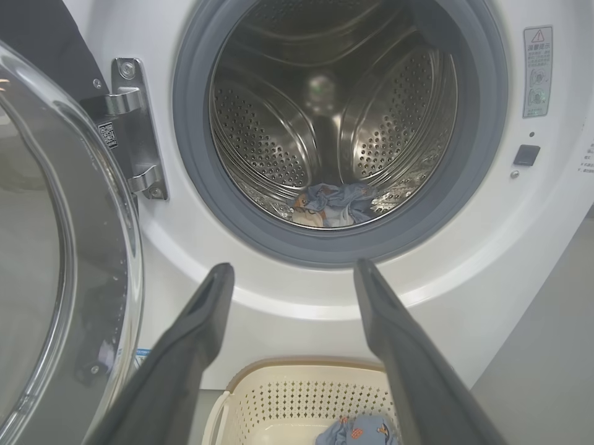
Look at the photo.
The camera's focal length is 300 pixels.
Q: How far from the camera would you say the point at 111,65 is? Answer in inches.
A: 10.5
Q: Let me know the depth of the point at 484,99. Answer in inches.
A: 11.0
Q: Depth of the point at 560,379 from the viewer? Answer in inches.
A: 22.9
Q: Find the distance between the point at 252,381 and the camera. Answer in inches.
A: 18.0
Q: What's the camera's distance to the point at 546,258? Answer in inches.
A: 14.4
